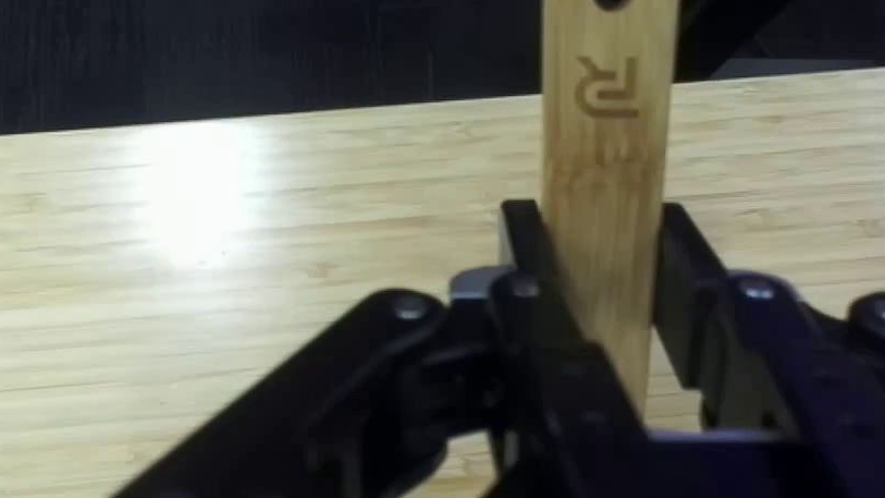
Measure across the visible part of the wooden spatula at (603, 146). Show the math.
True size ≈ 2.2 cm
Edges: (544, 142), (664, 152)
Size in pixels = sqrt((664 - 544)^2 + (152 - 142)^2) = 120 px
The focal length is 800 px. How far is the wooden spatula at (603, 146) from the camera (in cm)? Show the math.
Distance from the camera = focal length * true size / size in pixels = 800 * 2.2 / 120 = 14.7 cm
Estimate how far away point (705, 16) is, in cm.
84.5
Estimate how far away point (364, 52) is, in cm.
113.3
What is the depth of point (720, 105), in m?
0.30
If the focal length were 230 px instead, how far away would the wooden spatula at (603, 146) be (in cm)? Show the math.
Distance from the camera = focal length * true size / size in pixels = 230 * 2.2 / 120 = 4.2 cm
